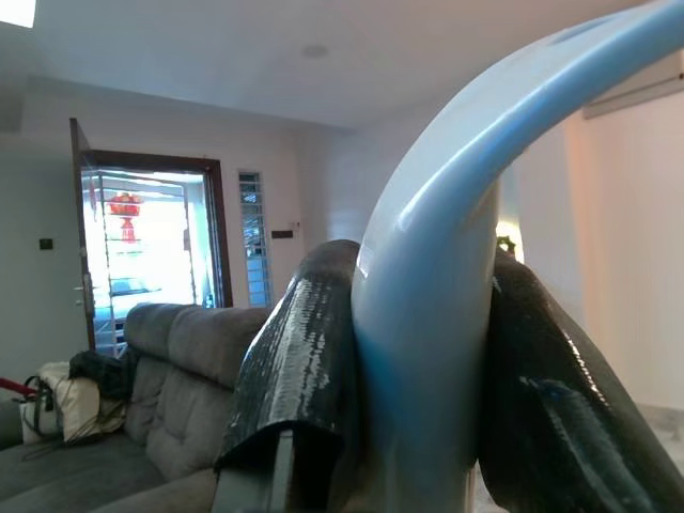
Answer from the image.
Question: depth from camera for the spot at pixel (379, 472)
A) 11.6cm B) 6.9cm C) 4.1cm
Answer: B) 6.9cm

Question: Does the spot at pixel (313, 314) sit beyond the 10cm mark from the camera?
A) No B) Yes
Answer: A) No

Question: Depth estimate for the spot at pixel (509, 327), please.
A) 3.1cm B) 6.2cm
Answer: B) 6.2cm

